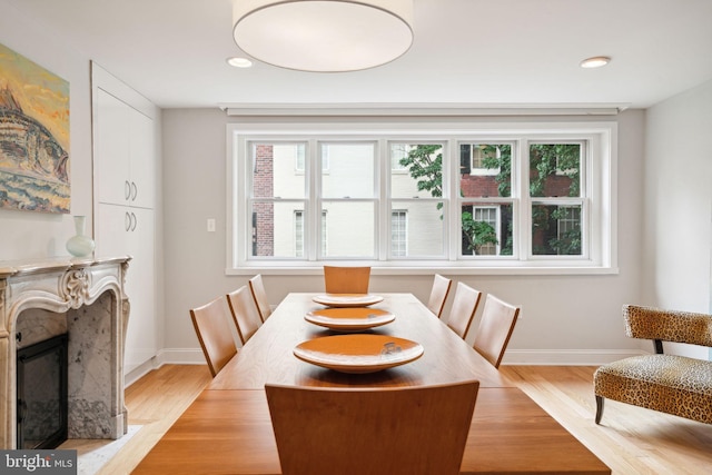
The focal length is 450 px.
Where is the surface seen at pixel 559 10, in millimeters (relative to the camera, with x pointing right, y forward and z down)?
(1006, 2232, -1124)

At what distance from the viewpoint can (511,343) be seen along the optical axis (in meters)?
4.04

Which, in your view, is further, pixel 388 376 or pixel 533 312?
pixel 533 312

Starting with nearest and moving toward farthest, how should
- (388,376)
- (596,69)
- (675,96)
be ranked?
(388,376)
(596,69)
(675,96)

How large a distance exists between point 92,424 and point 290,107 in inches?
108

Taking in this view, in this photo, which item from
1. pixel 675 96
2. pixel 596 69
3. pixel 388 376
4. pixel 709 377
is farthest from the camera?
pixel 675 96

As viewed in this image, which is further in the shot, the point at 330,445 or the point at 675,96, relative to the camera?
the point at 675,96

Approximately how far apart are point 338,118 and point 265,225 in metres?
1.21

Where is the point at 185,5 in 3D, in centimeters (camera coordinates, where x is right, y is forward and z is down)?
(-82, 216, -112)

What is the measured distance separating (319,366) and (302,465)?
1.99 ft

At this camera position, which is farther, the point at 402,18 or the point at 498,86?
the point at 498,86

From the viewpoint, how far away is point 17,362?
6.88ft

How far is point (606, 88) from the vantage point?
3461 mm

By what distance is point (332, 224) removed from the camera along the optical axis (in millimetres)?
4281

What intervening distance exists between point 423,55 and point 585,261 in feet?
8.52

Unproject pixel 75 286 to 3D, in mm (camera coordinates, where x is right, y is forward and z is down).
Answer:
(-1333, 2139, 232)

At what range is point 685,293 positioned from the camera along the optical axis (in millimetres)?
3494

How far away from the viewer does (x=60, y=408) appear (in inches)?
98.8

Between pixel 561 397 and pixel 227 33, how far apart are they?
3213 mm

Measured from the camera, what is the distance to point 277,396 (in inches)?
26.7

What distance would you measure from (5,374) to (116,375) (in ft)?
3.02

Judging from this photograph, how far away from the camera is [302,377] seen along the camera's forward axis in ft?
4.40

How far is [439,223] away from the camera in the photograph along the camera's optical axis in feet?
14.1
